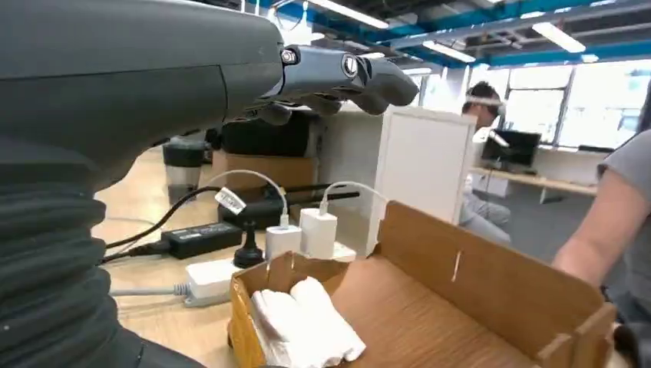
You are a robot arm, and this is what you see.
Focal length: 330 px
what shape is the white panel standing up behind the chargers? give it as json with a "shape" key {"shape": "rectangular"}
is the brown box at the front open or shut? open
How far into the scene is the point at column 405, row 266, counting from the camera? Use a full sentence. The camera sees the point at column 405, row 266 at a depth of 0.303 metres.
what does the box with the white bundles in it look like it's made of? it looks like it's made of cardboard.
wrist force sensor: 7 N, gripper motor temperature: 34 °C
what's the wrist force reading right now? 7 N
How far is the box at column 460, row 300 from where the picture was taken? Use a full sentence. The distance between the lens and the box at column 460, row 300 is 0.248 metres.
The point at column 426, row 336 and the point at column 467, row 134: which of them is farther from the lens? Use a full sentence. Comparing the point at column 426, row 336 with the point at column 467, row 134, the object at greater depth is the point at column 467, row 134.
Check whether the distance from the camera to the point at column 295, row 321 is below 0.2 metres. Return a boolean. false
